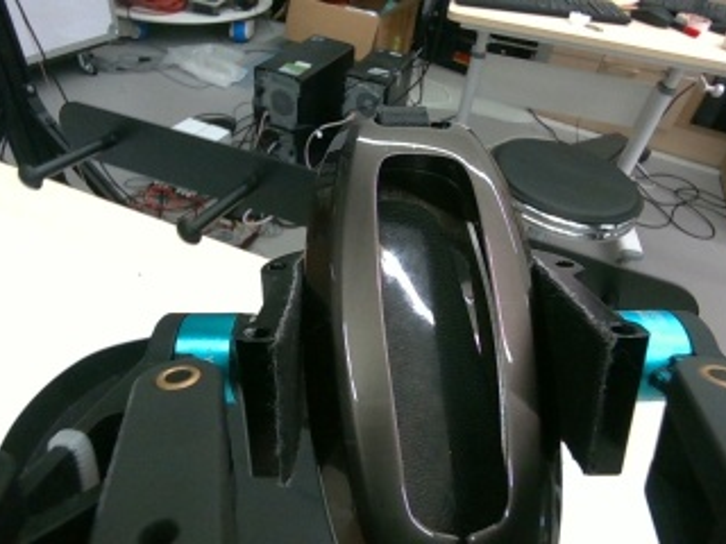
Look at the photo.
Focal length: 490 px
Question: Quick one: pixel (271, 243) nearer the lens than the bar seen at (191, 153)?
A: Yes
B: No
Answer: B: No

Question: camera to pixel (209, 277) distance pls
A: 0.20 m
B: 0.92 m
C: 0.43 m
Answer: C: 0.43 m

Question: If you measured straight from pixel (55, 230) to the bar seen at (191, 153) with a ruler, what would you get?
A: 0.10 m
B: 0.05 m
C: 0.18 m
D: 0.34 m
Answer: D: 0.34 m

